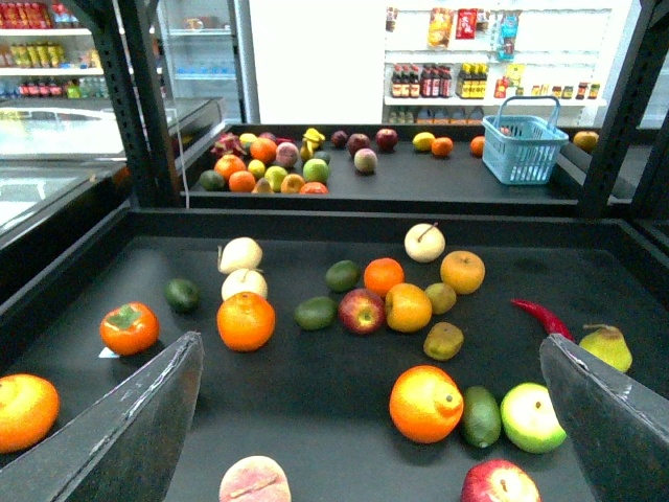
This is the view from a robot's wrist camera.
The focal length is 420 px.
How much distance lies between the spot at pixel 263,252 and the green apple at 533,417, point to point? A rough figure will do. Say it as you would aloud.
Sixty-six centimetres
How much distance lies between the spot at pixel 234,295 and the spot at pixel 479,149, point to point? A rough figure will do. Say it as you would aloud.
One hundred thirty-six centimetres
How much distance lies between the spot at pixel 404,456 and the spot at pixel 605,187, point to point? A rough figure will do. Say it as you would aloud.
Eighty-two centimetres
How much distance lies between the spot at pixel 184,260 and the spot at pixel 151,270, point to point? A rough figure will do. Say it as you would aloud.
Seven centimetres
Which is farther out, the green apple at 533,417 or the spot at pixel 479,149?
The spot at pixel 479,149
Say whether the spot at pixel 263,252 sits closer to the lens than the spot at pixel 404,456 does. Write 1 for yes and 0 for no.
0
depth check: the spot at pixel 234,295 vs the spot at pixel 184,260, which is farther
The spot at pixel 184,260
